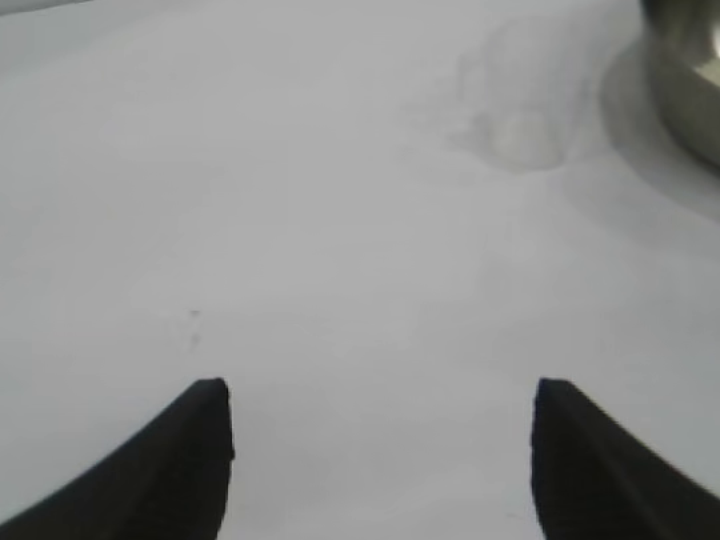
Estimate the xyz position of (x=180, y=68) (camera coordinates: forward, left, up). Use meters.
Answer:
(0.544, 0.139, 0.157)

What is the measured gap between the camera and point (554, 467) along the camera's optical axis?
0.353 feet

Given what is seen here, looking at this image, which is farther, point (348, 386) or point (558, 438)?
point (348, 386)

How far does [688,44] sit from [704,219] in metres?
0.146

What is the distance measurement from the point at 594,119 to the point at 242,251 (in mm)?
262

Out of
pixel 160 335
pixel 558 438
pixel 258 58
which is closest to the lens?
pixel 558 438

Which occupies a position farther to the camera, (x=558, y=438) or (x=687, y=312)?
(x=687, y=312)

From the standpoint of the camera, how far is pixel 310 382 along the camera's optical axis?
0.381m

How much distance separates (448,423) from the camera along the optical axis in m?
0.361

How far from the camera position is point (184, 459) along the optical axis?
0.326 ft

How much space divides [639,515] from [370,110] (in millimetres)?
452

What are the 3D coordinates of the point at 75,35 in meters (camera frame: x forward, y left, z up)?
(0.577, 0.233, 0.192)

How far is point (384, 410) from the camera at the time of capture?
368mm

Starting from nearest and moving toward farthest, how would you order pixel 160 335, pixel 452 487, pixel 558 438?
pixel 558 438
pixel 452 487
pixel 160 335

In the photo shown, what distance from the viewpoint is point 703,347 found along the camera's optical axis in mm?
376

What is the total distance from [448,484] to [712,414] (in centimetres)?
14.3

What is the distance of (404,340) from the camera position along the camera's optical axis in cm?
39.2

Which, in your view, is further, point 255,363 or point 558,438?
point 255,363

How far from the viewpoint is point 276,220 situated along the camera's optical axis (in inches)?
17.68

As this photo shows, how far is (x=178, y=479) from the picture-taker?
0.317ft

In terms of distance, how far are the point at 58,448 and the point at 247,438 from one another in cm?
9.9

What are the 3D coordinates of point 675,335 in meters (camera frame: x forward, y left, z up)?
(0.382, -0.177, -0.037)
